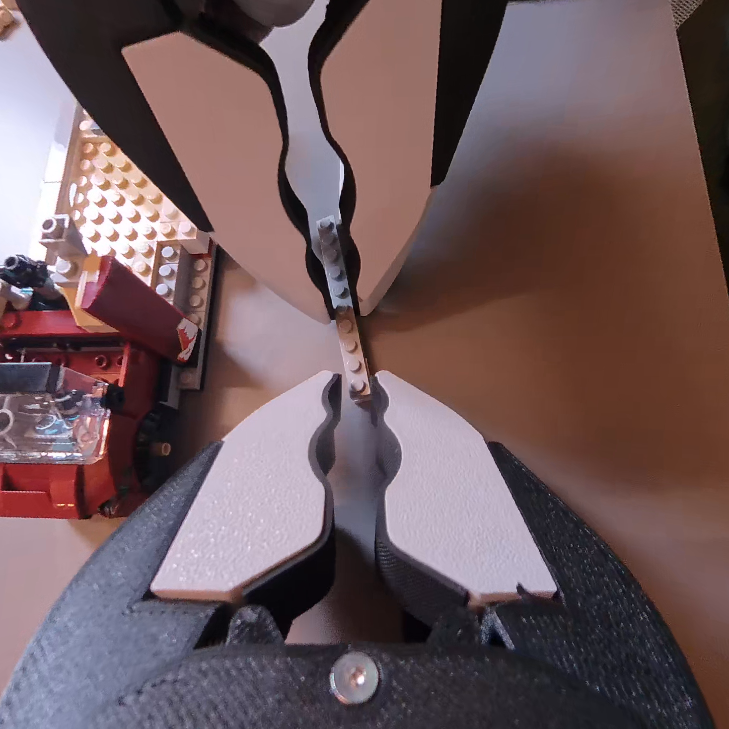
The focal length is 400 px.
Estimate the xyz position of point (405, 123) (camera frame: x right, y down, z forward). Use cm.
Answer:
(1.0, -5.7, 10.3)

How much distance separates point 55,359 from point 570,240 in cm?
19.8

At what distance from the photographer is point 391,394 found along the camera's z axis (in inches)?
4.45

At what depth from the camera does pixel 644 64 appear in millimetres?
188

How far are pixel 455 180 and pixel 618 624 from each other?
0.555ft

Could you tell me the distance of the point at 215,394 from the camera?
159 mm

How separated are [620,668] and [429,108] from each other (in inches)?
4.50

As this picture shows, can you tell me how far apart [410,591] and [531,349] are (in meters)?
0.112

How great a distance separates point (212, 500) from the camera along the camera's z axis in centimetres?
7.6

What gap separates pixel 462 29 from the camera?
0.092 meters

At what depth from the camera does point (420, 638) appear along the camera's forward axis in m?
0.124

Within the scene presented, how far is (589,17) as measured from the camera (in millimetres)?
200

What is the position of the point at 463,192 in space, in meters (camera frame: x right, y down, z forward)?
(0.041, -0.070, 0.178)

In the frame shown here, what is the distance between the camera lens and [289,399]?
10.9 cm

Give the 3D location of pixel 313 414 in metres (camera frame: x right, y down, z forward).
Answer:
(-0.014, 0.014, 0.103)

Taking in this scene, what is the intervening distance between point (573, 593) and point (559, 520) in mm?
15

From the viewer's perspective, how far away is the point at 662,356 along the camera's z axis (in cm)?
14.8
